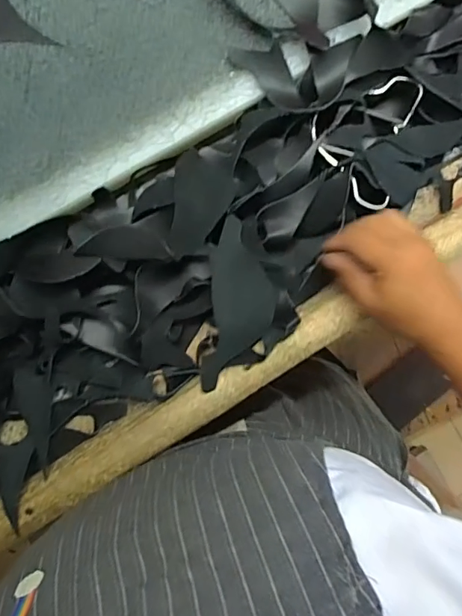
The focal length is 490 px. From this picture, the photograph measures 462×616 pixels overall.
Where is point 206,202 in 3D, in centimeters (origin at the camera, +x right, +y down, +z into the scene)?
(-2.2, -9.4, 43.7)

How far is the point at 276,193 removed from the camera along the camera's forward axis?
0.46 metres

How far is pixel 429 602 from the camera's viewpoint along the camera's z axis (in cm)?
19.4

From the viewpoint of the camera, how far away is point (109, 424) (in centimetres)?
46.2

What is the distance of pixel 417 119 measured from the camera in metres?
0.48

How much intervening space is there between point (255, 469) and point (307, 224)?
10.29 inches

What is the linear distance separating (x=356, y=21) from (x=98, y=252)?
0.33m

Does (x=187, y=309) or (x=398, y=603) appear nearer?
(x=398, y=603)

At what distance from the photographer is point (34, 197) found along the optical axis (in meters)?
0.44

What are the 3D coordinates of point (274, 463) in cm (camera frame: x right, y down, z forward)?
(2.4, 8.6, 27.3)

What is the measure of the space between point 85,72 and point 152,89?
62 millimetres

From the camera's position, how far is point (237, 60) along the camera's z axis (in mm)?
455

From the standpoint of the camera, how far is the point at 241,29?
18.03 inches

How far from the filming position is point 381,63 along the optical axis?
46.3 cm

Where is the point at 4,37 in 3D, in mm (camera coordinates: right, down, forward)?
(-203, -243, 440)

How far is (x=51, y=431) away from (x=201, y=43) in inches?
15.07

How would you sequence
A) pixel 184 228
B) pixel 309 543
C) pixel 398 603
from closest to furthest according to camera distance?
1. pixel 398 603
2. pixel 309 543
3. pixel 184 228

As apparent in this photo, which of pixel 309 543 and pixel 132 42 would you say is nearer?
pixel 309 543

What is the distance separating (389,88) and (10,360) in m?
0.44

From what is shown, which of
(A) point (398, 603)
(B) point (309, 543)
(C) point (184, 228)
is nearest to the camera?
(A) point (398, 603)

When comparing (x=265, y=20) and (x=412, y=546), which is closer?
(x=412, y=546)

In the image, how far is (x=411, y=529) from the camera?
0.22m

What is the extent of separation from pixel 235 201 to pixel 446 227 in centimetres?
20.5
